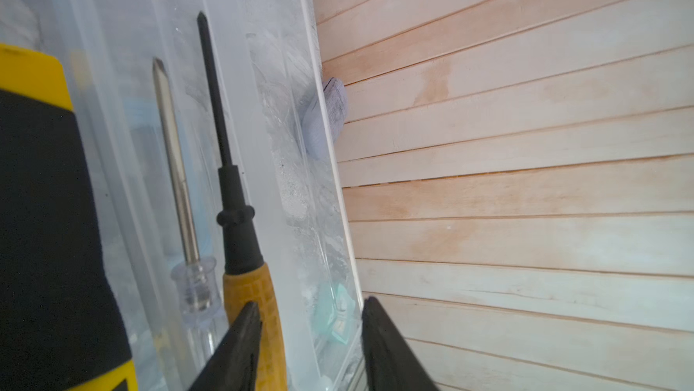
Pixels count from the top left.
A bar sliding in from the right side of the image would reach which one last, the yellow-and-black knife at x=11, y=206 or the orange-handled screwdriver at x=237, y=238?
the yellow-and-black knife
Is a right pan the correct fix for the yellow-and-black knife at x=11, y=206 being off-centre?
no
